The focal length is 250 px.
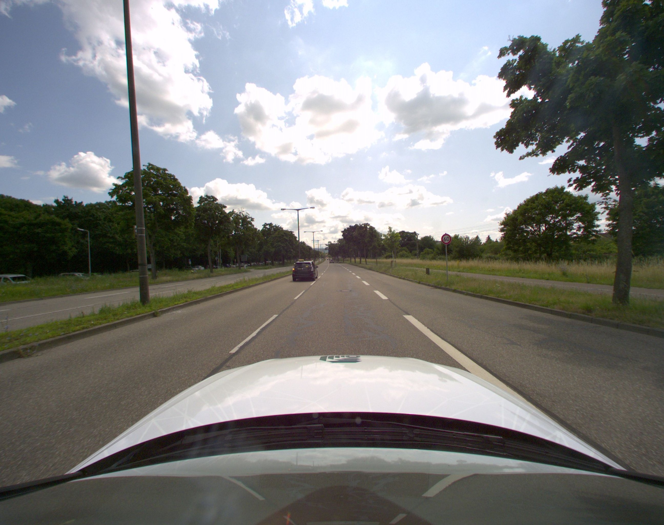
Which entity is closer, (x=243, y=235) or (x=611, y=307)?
(x=611, y=307)

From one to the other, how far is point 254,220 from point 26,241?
31015 mm

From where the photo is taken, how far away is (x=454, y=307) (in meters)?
8.25

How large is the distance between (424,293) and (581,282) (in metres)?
7.86

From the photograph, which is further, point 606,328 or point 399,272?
point 399,272

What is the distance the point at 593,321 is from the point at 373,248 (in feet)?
122

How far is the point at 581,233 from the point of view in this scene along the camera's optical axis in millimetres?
31946

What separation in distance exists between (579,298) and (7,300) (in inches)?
1018

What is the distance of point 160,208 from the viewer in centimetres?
2416

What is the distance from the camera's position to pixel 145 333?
18.1 ft

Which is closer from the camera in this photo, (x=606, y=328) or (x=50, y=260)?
(x=606, y=328)

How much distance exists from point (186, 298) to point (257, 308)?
301cm

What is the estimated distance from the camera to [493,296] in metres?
9.75

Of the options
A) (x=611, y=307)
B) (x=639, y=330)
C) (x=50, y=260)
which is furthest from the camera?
(x=50, y=260)

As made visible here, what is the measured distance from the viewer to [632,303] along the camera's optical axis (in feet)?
21.2

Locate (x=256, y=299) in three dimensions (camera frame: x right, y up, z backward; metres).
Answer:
(-3.39, -1.57, -10.47)

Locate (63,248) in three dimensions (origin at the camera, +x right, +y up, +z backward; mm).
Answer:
(-34972, 1595, -31801)

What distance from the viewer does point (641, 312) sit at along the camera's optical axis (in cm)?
602

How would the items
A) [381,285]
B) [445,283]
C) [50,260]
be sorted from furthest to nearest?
[50,260] > [381,285] > [445,283]

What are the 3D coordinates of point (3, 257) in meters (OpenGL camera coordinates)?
(-41.23, 0.47, -30.73)

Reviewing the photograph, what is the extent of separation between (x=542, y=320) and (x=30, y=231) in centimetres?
4743

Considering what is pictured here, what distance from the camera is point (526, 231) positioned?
1347 inches

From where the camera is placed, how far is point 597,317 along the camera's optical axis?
20.5ft
